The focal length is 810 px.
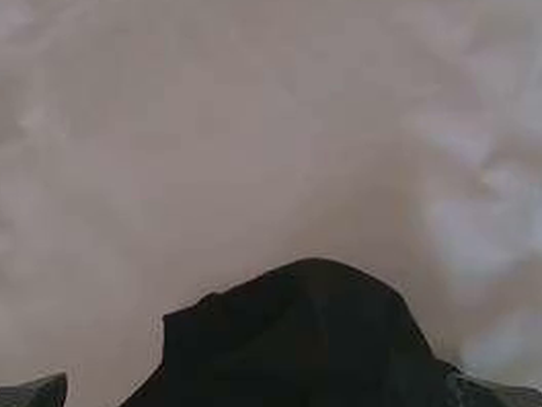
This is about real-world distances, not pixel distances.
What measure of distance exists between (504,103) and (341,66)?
88 millimetres

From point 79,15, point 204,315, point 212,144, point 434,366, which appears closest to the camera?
point 434,366

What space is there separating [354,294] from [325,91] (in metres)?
0.120

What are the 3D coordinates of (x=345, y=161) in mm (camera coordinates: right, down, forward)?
(34, -20, 376)

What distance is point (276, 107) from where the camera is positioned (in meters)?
0.412

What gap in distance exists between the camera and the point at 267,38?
1.459 feet

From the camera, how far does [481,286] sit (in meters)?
0.317

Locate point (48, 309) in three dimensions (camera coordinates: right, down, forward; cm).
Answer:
(-11.4, 5.4, 40.4)

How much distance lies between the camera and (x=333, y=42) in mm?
421

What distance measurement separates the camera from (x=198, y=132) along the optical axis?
1.401 ft

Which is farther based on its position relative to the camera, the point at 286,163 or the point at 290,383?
the point at 286,163

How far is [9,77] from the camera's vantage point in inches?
21.00

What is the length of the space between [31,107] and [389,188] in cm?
25.4

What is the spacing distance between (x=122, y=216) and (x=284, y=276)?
0.361ft

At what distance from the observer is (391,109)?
1.254 ft

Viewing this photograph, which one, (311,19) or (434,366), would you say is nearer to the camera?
(434,366)

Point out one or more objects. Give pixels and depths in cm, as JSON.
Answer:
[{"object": "dark T-shirt", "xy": [282, 334], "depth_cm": 34.0}, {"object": "white duvet", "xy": [395, 15], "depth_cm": 41.3}]

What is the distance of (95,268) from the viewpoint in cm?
40.6
